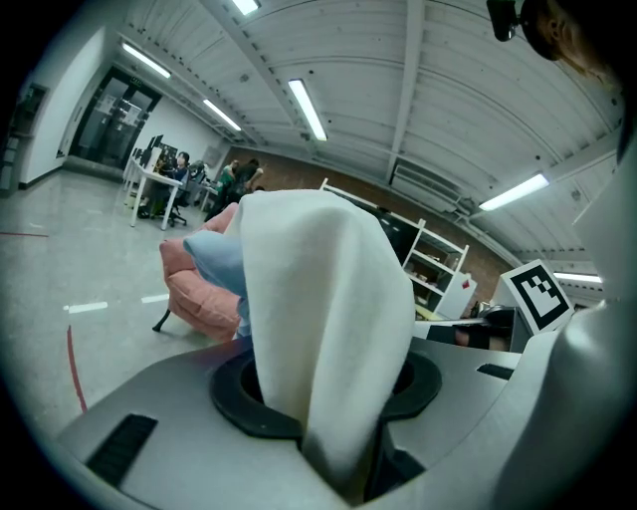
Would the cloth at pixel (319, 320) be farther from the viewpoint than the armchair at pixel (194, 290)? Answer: No
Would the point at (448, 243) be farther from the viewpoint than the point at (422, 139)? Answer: Yes
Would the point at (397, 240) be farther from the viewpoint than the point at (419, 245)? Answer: No
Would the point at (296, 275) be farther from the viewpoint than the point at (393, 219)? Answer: No
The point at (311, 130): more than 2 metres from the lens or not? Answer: Yes
